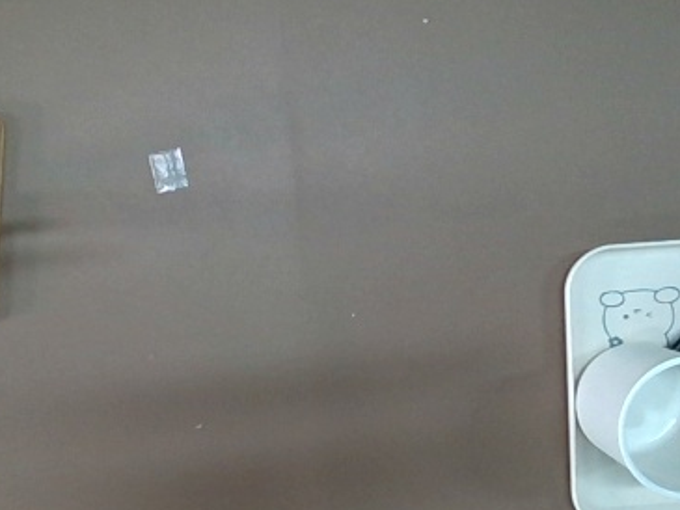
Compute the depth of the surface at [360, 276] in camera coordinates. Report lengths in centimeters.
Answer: 54.5
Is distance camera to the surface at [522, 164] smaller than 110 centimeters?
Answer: yep
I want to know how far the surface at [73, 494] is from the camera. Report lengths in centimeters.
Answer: 52.6
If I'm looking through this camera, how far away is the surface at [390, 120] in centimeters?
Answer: 54.6
